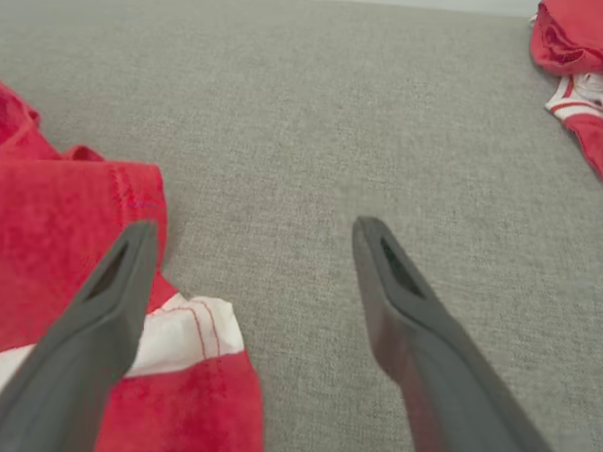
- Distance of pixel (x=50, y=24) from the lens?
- 34.1 cm.
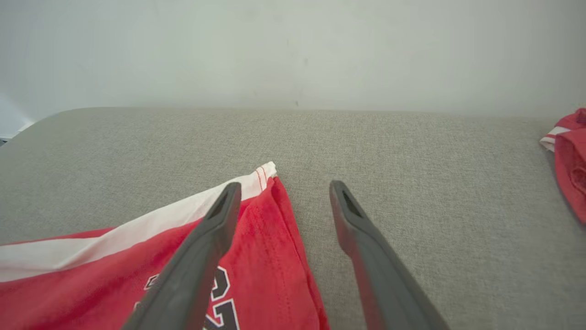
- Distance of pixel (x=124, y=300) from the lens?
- 13.7 cm.
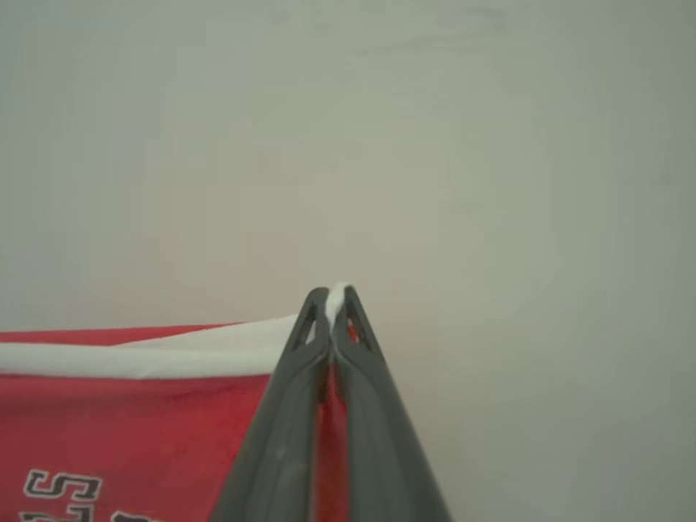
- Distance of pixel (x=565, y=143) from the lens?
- 24.2 cm.
